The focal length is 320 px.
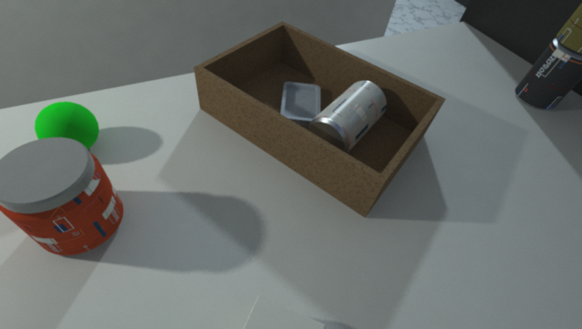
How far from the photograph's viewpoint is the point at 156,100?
1.644ft

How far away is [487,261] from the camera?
0.38 meters

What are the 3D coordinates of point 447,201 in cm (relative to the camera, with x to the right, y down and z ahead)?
(21.4, 5.0, 43.2)

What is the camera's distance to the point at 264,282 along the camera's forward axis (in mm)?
338

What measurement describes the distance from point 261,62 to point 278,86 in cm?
5.2

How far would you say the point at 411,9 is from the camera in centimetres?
245.0

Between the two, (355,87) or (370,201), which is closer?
(370,201)

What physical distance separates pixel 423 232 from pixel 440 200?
62mm

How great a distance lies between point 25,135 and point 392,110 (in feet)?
1.75

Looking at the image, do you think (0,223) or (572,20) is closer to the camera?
(0,223)

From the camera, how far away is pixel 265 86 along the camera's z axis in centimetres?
54.7

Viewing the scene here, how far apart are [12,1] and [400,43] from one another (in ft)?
2.49

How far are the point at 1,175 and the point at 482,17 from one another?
935 millimetres

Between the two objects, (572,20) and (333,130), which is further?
(572,20)

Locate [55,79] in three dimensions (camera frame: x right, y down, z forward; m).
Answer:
(-0.526, -0.191, 0.707)

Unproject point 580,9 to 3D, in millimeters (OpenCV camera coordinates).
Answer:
(448, -241, 490)

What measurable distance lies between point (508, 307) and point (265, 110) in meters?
0.36

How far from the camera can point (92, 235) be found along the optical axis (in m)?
0.32

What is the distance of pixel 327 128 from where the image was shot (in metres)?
0.42

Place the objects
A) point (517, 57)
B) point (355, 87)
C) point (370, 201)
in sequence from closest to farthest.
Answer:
point (370, 201) < point (355, 87) < point (517, 57)

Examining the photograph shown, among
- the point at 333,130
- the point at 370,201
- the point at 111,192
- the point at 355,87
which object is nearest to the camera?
the point at 111,192

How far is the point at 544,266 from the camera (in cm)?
38.3

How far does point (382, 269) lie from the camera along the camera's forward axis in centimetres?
36.0
